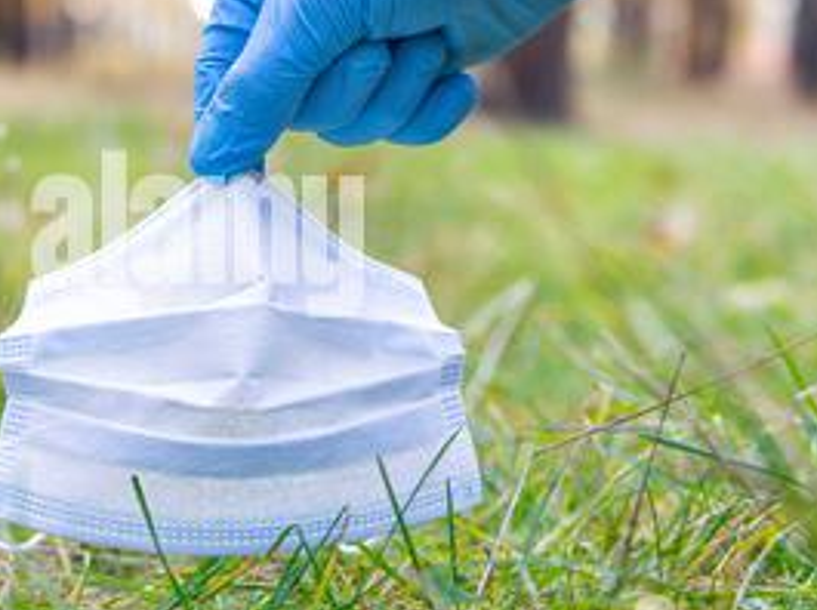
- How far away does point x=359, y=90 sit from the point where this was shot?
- About 99.6 cm
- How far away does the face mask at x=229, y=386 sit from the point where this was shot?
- About 81.2 cm
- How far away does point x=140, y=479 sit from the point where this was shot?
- About 81.7 cm
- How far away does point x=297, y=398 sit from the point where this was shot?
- About 81.8 cm
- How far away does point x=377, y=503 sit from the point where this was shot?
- About 83.0 cm
